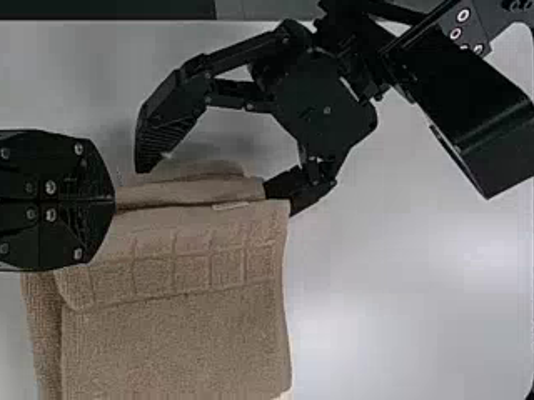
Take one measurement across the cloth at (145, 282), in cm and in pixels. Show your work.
True size ≈ 19.1 cm
Endpoints: (22, 283), (281, 281)
Size in the image = √((281 − 22)² + (283 − 281)²) = 259 px
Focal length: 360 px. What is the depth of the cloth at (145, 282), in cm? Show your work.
Distance from the camera = focal length × true size / size in the image = 360 × 19.1 / 259 = 26.5 cm
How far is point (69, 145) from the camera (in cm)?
16.6
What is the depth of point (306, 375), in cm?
37.4
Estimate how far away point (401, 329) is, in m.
0.436
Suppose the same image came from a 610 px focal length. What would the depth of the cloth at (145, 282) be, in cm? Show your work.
Distance from the camera = focal length × true size / size in the image = 610 × 19.1 / 259 = 45.0 cm
